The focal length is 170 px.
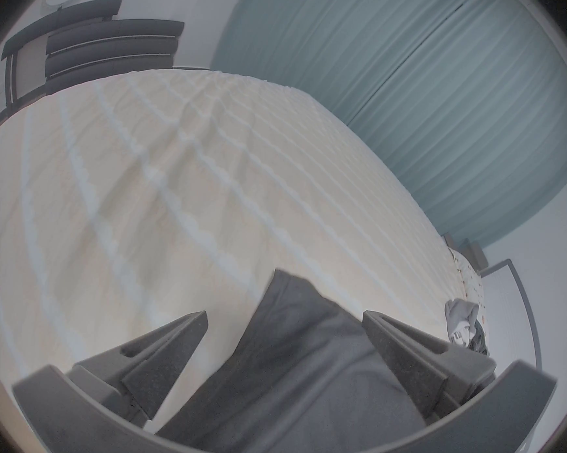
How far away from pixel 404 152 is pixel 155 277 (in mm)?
1554

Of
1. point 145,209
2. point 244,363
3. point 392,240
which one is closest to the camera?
point 244,363

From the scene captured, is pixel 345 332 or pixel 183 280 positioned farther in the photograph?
pixel 345 332

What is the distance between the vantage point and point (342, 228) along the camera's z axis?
0.28 m

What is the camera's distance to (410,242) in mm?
466

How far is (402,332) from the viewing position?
0.06 meters

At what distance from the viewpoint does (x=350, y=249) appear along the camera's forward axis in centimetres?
26.7

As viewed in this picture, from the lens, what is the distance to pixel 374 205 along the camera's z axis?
0.43 m

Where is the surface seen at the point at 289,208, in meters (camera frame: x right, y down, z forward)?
(0.009, -0.026, 0.241)

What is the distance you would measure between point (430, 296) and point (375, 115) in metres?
1.28

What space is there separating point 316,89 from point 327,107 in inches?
7.15

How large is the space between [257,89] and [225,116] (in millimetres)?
334

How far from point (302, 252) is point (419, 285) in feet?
1.26

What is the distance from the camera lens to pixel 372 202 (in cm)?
44.0

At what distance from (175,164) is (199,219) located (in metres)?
0.08

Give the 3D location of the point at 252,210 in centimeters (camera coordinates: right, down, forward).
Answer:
(-3.8, -2.0, 20.4)

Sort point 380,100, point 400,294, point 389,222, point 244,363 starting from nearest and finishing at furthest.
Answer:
1. point 244,363
2. point 400,294
3. point 389,222
4. point 380,100

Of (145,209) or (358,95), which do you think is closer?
(145,209)

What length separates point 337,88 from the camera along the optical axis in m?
1.06

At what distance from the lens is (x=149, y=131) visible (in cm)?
17.9

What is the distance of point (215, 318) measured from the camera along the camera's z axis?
12.3 centimetres

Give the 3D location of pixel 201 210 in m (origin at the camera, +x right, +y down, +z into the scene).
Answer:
(-0.087, -0.017, 0.167)

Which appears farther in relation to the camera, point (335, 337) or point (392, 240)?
point (392, 240)
